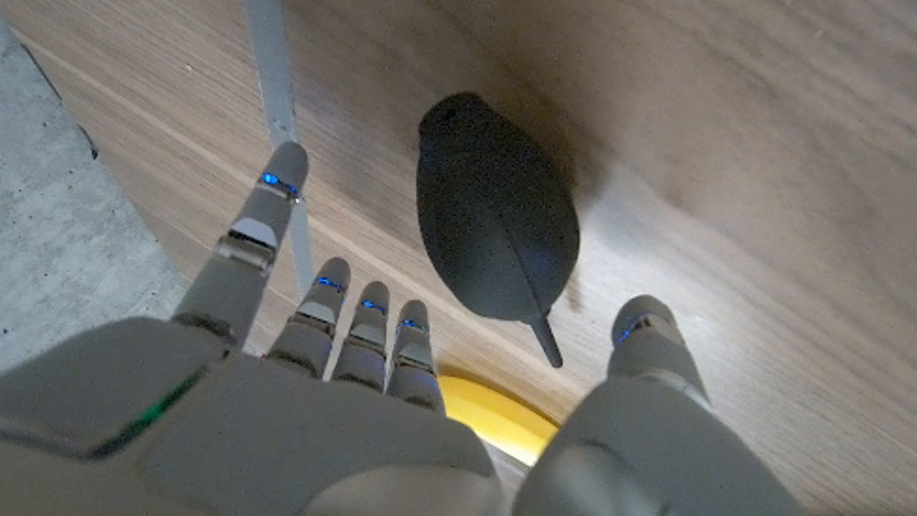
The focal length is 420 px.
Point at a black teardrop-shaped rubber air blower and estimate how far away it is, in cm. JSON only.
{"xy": [494, 227], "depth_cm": 12.4}
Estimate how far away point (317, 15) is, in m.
0.153
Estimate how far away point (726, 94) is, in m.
0.109
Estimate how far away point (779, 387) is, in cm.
18.0
